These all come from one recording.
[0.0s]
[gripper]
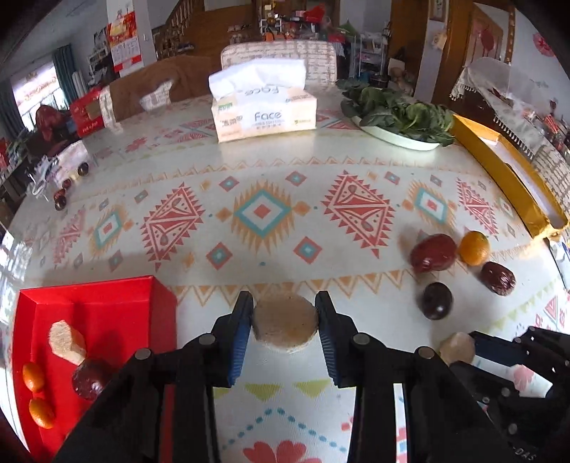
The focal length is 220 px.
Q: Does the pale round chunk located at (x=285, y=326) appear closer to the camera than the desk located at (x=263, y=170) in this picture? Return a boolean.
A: True
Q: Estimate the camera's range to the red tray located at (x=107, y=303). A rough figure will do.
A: Roughly 14 cm.
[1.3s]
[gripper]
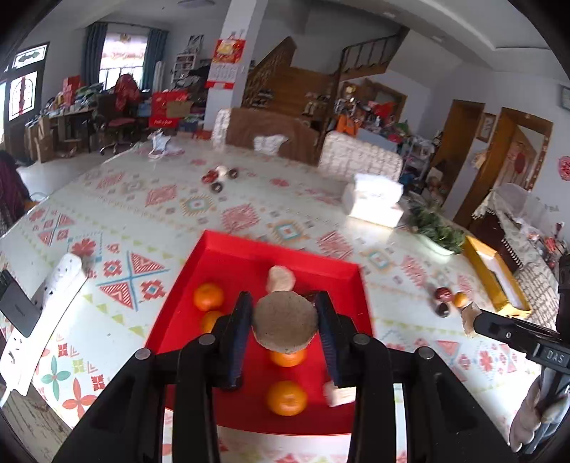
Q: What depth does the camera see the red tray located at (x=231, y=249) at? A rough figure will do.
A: Roughly 32 cm.
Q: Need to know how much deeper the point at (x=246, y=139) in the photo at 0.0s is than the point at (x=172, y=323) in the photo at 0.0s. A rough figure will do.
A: Roughly 15 cm.
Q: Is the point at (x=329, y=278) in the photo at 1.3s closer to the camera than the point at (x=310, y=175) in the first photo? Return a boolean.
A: False
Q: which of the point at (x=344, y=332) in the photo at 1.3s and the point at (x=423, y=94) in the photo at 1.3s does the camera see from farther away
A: The point at (x=423, y=94) in the photo at 1.3s.
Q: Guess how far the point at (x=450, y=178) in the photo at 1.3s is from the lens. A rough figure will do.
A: Roughly 272 cm.
